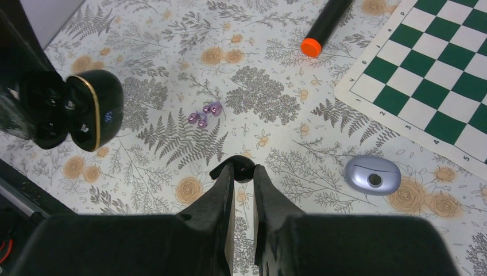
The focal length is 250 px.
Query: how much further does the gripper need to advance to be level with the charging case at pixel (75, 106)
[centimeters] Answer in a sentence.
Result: The along-axis distance from the fingertips to the charging case at pixel (75, 106) works out to 2.8 centimeters.
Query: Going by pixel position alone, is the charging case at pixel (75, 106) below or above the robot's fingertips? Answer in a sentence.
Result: The charging case at pixel (75, 106) appears above the robot's fingertips in the photo.
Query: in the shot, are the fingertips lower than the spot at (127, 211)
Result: No.
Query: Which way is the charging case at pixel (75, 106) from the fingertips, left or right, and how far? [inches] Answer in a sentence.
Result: For the fingers to line up with the charging case at pixel (75, 106), the hand should shift 4.0 inches left.
